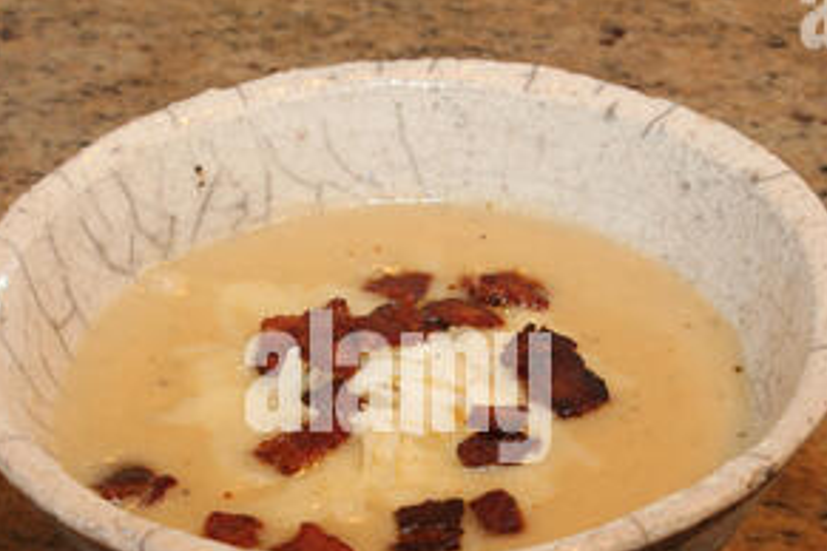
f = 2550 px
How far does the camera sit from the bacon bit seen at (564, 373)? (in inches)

17.4 in

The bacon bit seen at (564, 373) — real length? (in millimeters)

19 mm

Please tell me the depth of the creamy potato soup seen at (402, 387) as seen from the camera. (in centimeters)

43.9 cm

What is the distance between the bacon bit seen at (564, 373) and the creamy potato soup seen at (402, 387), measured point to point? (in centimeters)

2.8 cm

